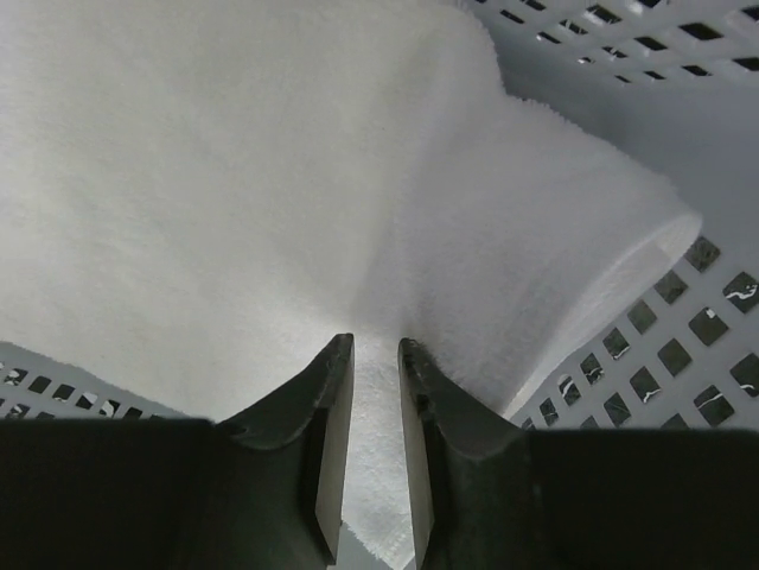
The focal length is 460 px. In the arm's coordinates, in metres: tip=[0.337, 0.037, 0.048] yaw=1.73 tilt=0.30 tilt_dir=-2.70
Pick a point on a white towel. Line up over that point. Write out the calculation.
White towel: at (243, 181)
Spot straight below the gripper: (377, 335)
Error right in the image ≈ -0.044 m
Error up in the image ≈ 0.047 m
Image right, in the arm's axes = (cos(yaw), sin(yaw)) = (cos(1.73), sin(1.73)) = (-0.159, 0.987)
Image up, in the arm's axes = (-sin(yaw), cos(yaw)) = (-0.987, -0.159)
Move = error right · image right + error up · image up = -0.044 · (-0.159, 0.987) + 0.047 · (-0.987, -0.159) = (-0.039, -0.051) m
Goal = tip + move = (0.337, 0.037) + (-0.039, -0.051) = (0.298, -0.014) m
Length of the move = √((-0.039)² + (-0.051)²) = 0.064 m
Lined up before moving (within 0.02 m)? 0.064 ≥ 0.02, so no
